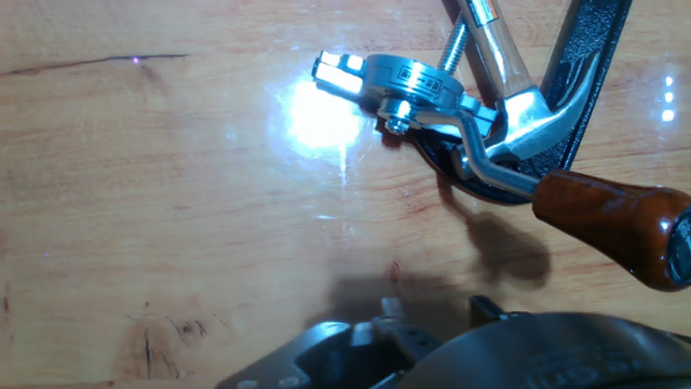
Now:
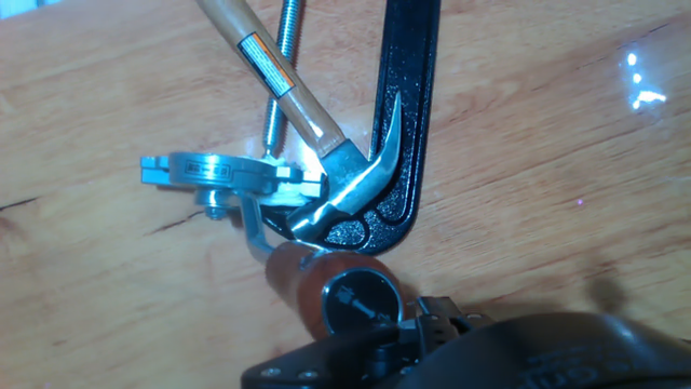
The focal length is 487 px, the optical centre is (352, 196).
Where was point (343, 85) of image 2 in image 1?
[521, 23]
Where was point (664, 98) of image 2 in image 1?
out of view
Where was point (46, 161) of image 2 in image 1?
[204, 20]
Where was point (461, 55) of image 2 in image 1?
[640, 25]
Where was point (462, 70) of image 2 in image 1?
[637, 40]
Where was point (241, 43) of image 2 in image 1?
out of view
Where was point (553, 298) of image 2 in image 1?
hidden
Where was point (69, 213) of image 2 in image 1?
[218, 80]
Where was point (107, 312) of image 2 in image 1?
[237, 189]
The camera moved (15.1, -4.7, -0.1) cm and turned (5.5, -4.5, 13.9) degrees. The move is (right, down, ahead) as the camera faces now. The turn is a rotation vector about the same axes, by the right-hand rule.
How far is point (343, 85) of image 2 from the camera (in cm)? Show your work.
In image 1: (521, 23)
Lens distortion: small
Corrected for the turn = (521, 23) rotated by (-5.5, 4.5, -13.9) degrees = (517, 30)
Parallax in x = 517 - 343 = 174 px
Pixels from centre = 517 - 352 = 165 px
Depth = (focal length × move right - pixels from centre × move ahead) / parallax = (487 × 15.1 - 165 × (-0.1)) / 174 = (7353.7 - (-16.5)) / 174 = 7370.2 / 174 = 42.4 cm
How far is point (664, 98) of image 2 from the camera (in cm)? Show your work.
In image 1: out of view, so can't triangulate
Depth by eye ≈ 41.4 cm
